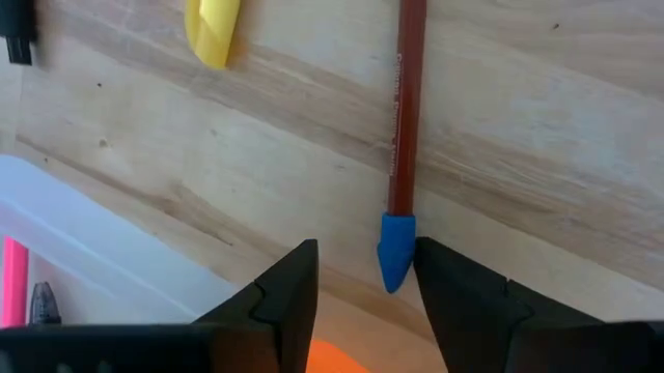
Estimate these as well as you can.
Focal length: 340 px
> Could you figure out which of the spot at pixel (234, 263) and the spot at pixel (250, 312) is farther away?
(A) the spot at pixel (234, 263) (B) the spot at pixel (250, 312)
A
> What distance separates the spot at pixel (641, 25) from the camera?
(A) 79 millimetres (B) 174 millimetres (C) 36 millimetres (D) 382 millimetres
A
> Is the spot at pixel (248, 304) nearer the camera than the spot at pixel (643, 250) is?
(A) No (B) Yes
B
> Distance of the spot at pixel (415, 267) from the lens?
(A) 59 millimetres (B) 176 millimetres (C) 102 millimetres
C
> what depth is the spot at pixel (148, 188) at
(A) 110 millimetres (B) 719 millimetres (C) 385 millimetres (D) 206 millimetres
A
> Length of the straight line joining the spot at pixel (643, 250) and the spot at pixel (415, 267)?
(A) 17 millimetres (B) 60 millimetres (C) 9 millimetres (D) 31 millimetres
B
> Give me the direct distance from the spot at pixel (248, 304) to the spot at pixel (641, 25).
(A) 109 millimetres (B) 70 millimetres
A
